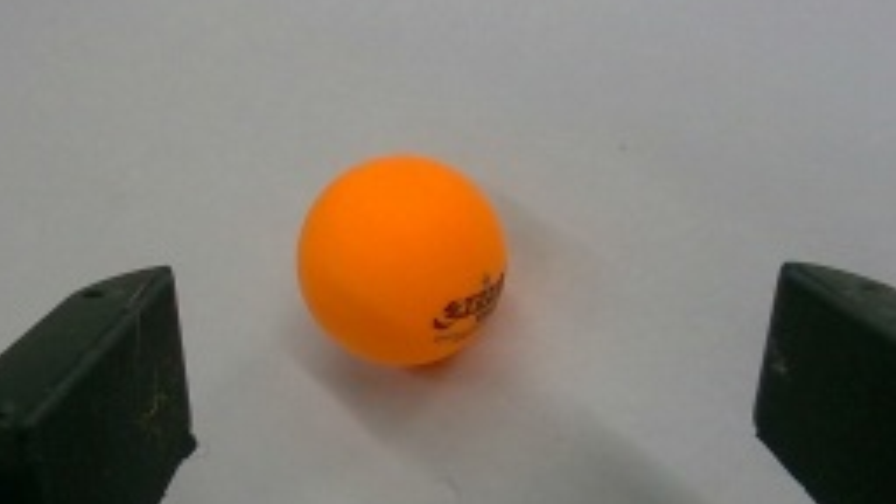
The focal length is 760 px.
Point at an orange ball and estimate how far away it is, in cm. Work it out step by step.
Position in the image: (400, 250)
Endpoints: (299, 262), (505, 262)
Span in pixels = 505 − 299 = 206 px
True span ≈ 3.7 cm
Distance from the camera = focal length × true span ÷ span in pixels = 760 × 3.7 ÷ 206 = 13.7 cm
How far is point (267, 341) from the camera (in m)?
0.17
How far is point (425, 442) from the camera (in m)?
0.15
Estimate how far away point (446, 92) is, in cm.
19.5
